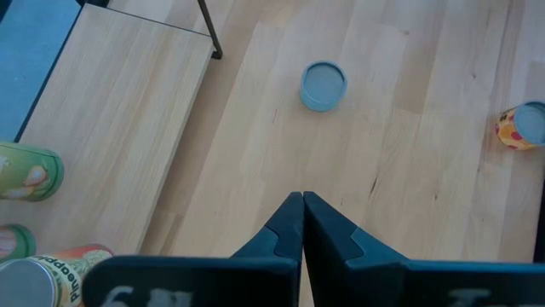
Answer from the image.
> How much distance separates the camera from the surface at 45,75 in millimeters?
408 mm
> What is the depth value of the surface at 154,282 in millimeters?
36 mm
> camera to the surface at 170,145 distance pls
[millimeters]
356 mm
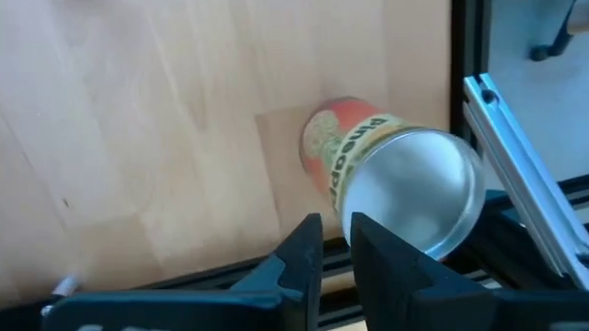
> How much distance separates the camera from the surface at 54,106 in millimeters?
186 mm
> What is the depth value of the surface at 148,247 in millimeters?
226 mm
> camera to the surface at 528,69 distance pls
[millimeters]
235 mm
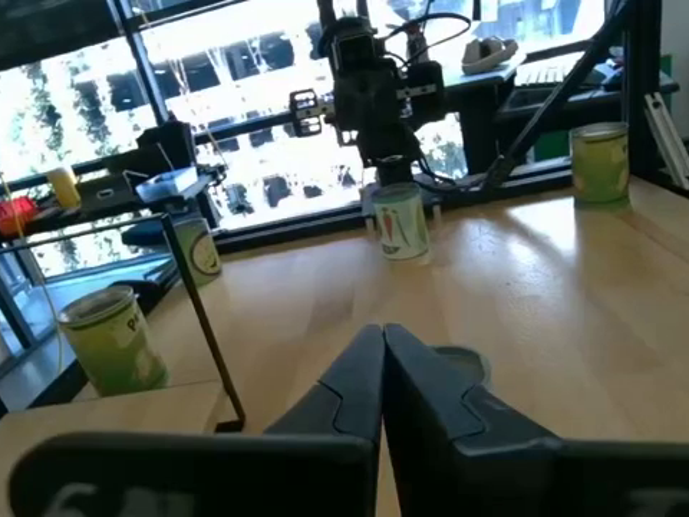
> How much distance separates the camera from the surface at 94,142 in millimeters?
3136 mm
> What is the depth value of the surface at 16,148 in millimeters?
3088 mm
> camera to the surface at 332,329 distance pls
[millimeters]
484 mm
